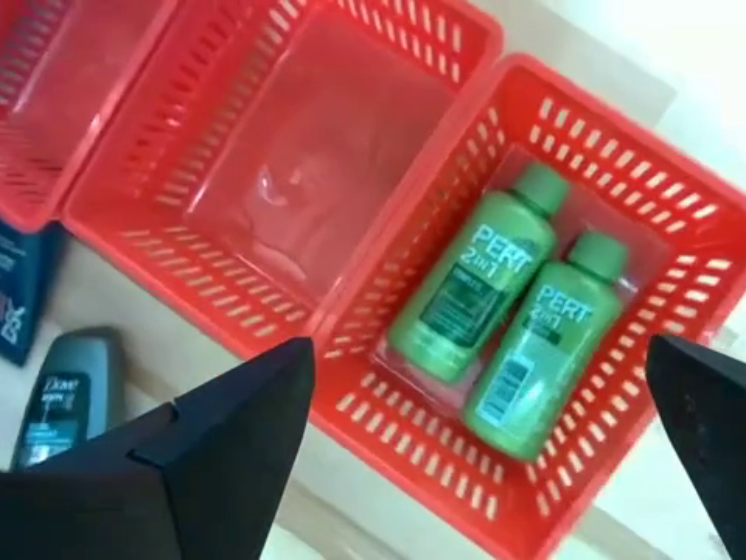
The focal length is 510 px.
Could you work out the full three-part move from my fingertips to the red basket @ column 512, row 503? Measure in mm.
17 mm right; 102 mm down; 65 mm forward
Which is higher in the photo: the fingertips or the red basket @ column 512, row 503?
the fingertips
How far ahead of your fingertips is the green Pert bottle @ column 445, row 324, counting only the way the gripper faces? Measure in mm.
~93 mm
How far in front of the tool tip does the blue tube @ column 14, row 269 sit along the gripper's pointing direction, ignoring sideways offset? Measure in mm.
~134 mm
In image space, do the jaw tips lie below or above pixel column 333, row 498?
above
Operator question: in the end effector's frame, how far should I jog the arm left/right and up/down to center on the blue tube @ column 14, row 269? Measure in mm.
220 mm left; 26 mm down
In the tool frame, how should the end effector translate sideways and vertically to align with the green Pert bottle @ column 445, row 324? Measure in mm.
11 mm left; 35 mm down
